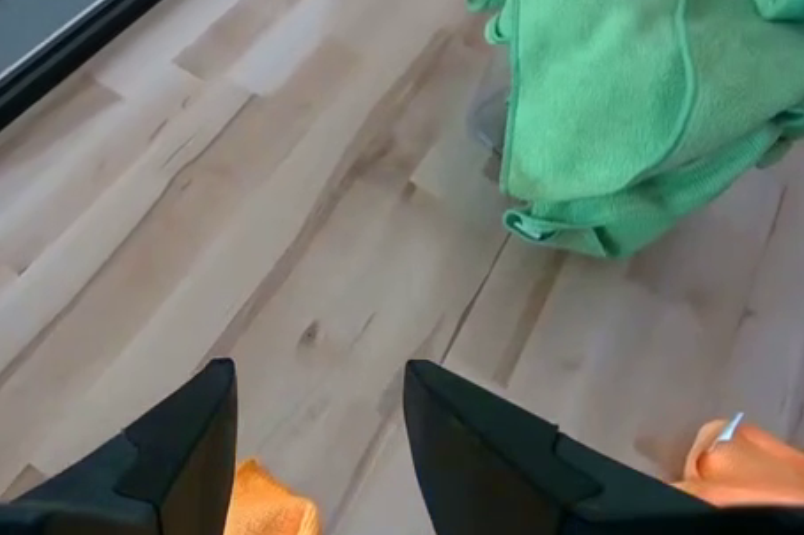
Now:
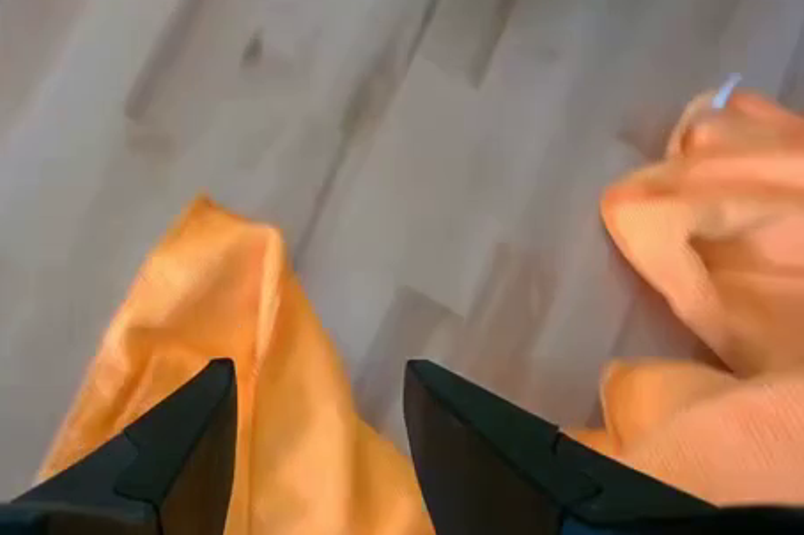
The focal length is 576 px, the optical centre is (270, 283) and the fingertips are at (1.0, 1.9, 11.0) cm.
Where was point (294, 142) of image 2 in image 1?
[337, 420]
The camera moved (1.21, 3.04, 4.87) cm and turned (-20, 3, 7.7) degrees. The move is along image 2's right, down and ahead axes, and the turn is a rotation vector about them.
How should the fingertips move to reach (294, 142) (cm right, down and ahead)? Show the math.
Same point in image 1: (337, 420)
Lens distortion: small
Without the rotation = (337, 420) rotated by (20, -3, -7.7) degrees = (309, 209)
Shift in y = 209 - 142 = 67 px
Pixels from centre = 209 - 283 = -74 px
Depth = (focal length × move down - pixels from centre × move ahead) / shift = (576 × 3.04 - (-74) × 4.87) / 67 = (1751.04 - (-360.38)) / 67 = 2111.42 / 67 = 31.5 cm
Right of the camera = (x - centre x) × depth / focal length = (294 - 270) × 31.5 / 576 = 1.3 cm
Down from the camera = (y - centre y) × depth / focal length = (142 - 283) × 31.5 / 576 = -7.7 cm
From the fingertips = (right, down, depth) - fingertips = (1.3, -7.7, 31.5) - (1.0, 1.9, 11.0) = (0.3, -9.6, 20.5) cm
Would the fingertips close on that exact spot? no
